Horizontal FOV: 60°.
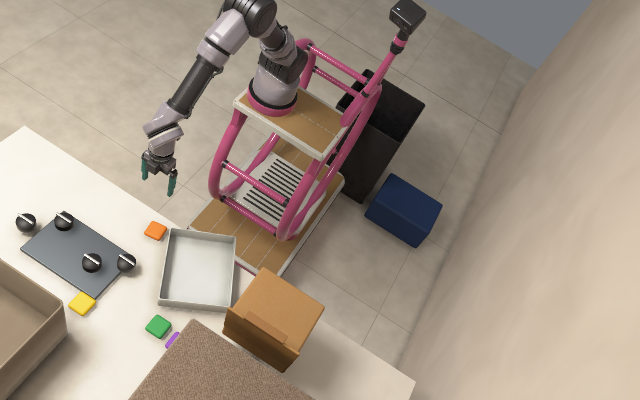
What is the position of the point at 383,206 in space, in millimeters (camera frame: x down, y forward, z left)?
(35, 2995, -342)

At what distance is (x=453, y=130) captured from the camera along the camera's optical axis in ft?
12.444

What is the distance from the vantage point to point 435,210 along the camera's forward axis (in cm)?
307.4

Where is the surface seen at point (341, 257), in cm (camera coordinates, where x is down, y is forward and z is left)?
(30.3, 293.1, -11.3)

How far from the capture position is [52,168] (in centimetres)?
187.6

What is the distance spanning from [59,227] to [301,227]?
1162 mm

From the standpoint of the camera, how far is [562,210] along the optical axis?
71.60 inches

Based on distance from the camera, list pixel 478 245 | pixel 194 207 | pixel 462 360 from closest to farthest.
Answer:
pixel 462 360 → pixel 478 245 → pixel 194 207

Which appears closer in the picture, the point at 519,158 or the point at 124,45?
the point at 519,158

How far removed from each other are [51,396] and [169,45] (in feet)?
8.089

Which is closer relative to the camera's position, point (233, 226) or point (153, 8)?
point (233, 226)

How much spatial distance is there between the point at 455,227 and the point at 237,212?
4.446 feet

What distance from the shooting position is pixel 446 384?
1.866m

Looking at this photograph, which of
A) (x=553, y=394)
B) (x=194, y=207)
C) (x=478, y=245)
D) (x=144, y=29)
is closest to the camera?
(x=553, y=394)

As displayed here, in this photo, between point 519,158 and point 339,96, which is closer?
point 519,158

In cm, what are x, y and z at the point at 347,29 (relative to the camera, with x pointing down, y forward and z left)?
(-125.4, 408.8, -20.2)

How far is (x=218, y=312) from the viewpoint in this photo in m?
1.762

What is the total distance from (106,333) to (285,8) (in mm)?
2995

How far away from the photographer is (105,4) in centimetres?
348.4

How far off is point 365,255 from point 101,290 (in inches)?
62.61

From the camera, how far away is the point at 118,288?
5.611 feet

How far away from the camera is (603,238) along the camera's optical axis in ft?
4.628

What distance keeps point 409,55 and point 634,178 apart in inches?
113.14
